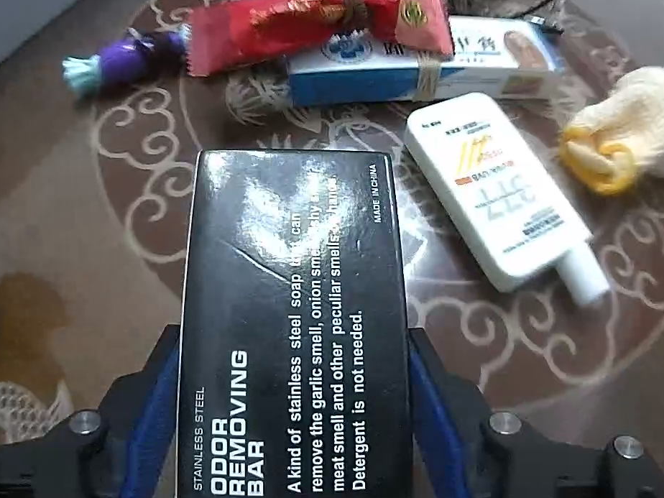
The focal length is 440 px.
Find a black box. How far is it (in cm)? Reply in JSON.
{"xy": [295, 305], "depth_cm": 10.8}
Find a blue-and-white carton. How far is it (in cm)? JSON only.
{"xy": [421, 64], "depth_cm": 18.4}
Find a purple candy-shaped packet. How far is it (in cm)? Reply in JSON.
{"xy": [119, 64], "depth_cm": 21.5}
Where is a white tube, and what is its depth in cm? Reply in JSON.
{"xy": [496, 190], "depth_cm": 16.1}
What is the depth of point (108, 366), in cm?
15.5
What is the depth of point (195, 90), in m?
0.22
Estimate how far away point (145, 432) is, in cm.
7.8
